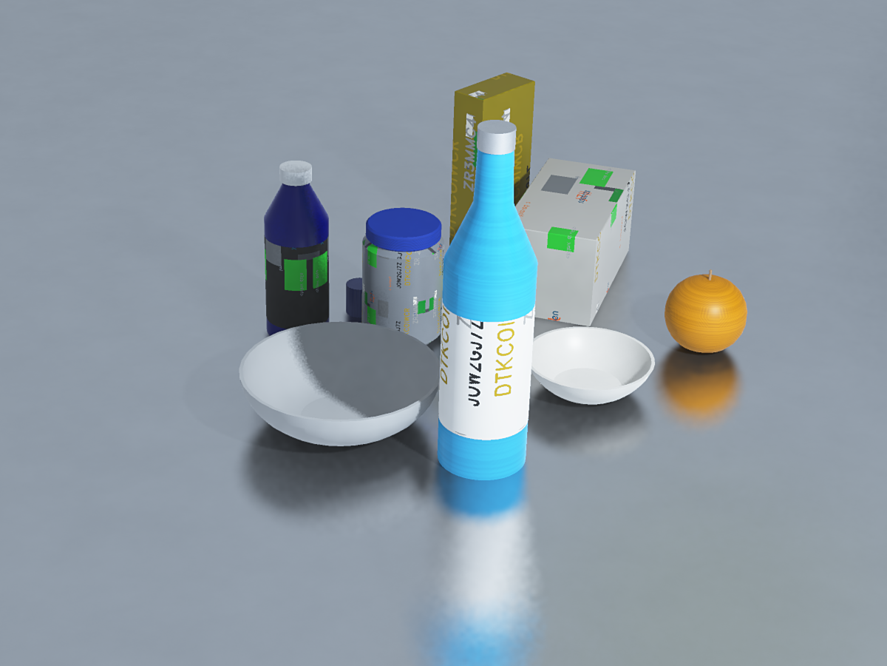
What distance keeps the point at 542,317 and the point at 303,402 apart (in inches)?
11.35

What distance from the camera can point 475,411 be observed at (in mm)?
1365

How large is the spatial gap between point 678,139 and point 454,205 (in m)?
0.448

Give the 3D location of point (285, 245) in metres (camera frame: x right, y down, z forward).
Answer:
(-0.147, -0.082, 1.549)

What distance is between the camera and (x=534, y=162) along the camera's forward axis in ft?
6.617

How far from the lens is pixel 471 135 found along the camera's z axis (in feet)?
5.635

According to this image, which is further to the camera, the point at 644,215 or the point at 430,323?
the point at 644,215

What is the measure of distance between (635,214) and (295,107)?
1.692 feet

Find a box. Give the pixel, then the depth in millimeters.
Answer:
(576,235), 1608 millimeters

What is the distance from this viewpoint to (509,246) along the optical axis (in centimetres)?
130.9

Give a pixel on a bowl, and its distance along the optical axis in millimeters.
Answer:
[340,382], 1519 millimeters

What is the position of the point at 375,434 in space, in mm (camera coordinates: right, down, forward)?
(-57, 85, 1395)

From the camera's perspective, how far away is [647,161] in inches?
79.90

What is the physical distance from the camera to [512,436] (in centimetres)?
138.6

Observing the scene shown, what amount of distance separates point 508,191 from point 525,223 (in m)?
0.331

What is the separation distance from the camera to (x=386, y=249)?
5.069 ft

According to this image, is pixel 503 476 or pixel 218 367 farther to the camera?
pixel 218 367

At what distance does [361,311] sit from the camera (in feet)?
5.396
